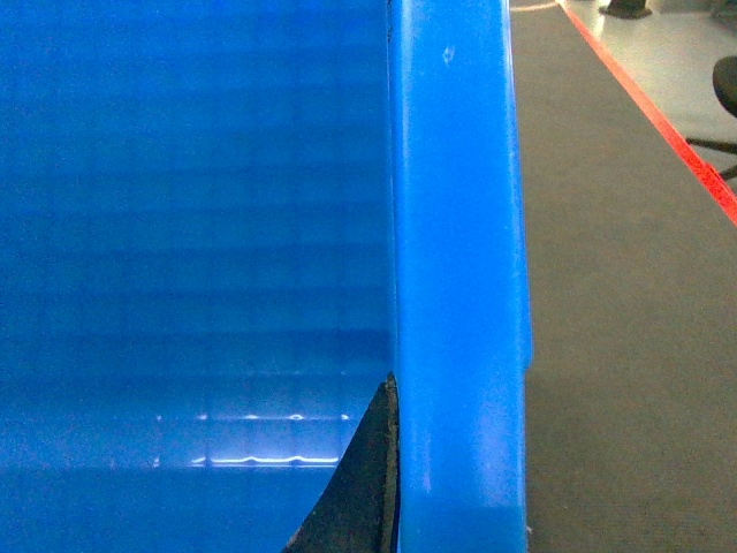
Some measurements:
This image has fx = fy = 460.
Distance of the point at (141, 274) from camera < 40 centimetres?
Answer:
Yes
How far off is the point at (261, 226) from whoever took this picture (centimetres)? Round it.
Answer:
Approx. 22 centimetres
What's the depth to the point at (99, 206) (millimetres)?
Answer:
Approx. 227 millimetres
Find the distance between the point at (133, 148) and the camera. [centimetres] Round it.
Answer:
Approx. 23 centimetres
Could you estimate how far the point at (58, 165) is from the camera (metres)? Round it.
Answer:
Approx. 0.23 metres
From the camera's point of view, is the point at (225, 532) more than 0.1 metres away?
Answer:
Yes
